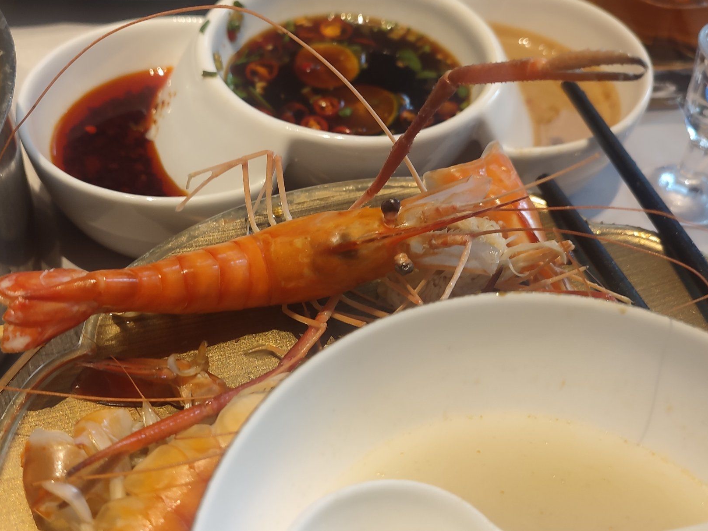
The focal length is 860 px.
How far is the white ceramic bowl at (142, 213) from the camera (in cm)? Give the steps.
Edge pixels: (98, 28), (151, 249)
Physical size: about 7.8 cm
Apparent size = sqrt((151 - 98)^2 + (249 - 28)^2) = 227 px
Depth = focal length * physical size / apparent size = 860 * 7.8 / 227 = 29.6 cm
